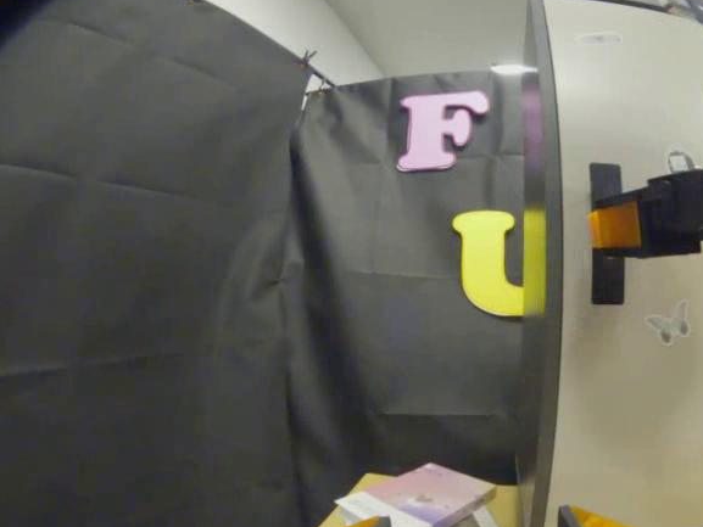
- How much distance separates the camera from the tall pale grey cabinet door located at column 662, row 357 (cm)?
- Around 28.6 centimetres
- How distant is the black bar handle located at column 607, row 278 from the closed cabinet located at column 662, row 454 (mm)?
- Around 241 millimetres
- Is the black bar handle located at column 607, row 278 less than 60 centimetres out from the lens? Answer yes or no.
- Yes
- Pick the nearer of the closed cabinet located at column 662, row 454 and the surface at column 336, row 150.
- The closed cabinet located at column 662, row 454
